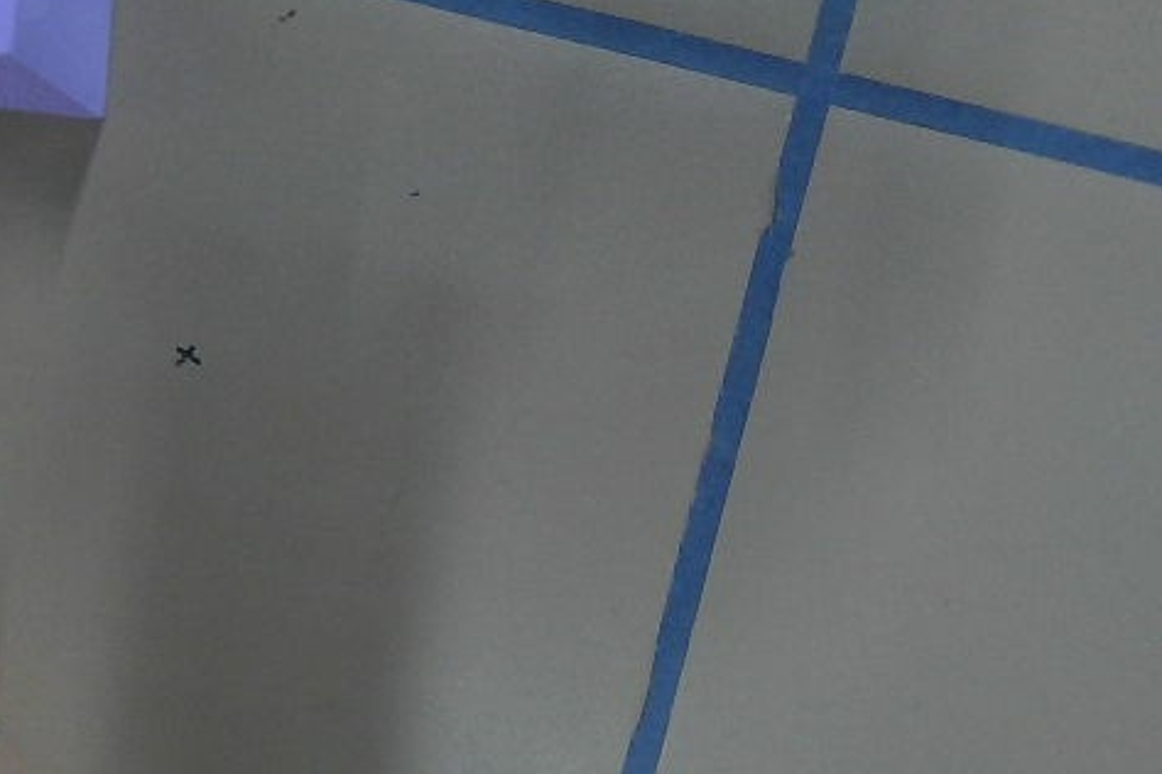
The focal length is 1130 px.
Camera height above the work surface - 345 mm.
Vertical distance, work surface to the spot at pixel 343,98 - 0 mm.
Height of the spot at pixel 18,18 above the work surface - 57 mm.
